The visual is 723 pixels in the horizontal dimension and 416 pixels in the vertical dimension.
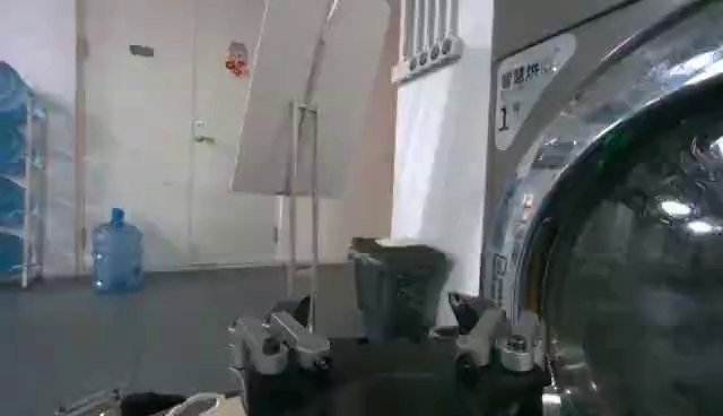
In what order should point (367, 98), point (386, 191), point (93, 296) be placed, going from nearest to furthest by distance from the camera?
point (367, 98)
point (93, 296)
point (386, 191)

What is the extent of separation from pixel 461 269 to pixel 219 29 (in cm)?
271.1

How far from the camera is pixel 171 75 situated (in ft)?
9.499

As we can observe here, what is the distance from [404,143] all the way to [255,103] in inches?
41.45

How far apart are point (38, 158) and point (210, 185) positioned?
112.8 cm

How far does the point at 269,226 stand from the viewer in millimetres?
3296

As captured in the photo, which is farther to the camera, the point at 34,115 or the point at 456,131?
the point at 34,115

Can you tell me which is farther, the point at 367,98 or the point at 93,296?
the point at 93,296

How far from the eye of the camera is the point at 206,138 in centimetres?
303.6

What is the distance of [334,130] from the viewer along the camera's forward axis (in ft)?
5.153

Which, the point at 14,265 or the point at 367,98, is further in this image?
the point at 14,265

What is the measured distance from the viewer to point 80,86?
2.685 m

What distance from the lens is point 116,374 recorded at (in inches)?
54.04

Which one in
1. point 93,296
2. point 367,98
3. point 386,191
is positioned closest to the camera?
point 367,98

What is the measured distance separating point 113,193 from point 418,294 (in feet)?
8.131

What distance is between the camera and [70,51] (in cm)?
263.5

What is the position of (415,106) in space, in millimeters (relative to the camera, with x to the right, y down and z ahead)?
(270, -595, 2053)

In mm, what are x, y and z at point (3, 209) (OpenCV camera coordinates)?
(-2343, -38, 2399)

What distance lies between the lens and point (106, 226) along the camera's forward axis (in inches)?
96.67

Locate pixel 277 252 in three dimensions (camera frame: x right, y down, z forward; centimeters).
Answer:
(-78.5, 32.8, 332.0)

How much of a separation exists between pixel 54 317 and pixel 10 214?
1.000 m

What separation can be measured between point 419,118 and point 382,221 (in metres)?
1.672

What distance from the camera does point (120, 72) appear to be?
2.767 m
